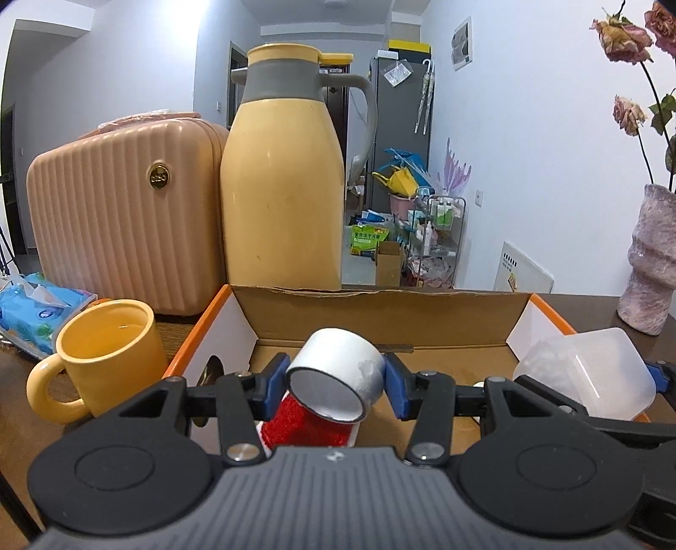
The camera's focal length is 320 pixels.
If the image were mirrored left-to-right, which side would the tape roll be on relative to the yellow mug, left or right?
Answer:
Left
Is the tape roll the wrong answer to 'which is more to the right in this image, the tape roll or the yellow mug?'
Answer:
No
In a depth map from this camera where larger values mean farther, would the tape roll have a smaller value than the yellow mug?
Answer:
Yes
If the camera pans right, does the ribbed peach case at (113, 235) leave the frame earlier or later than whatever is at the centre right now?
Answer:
Earlier
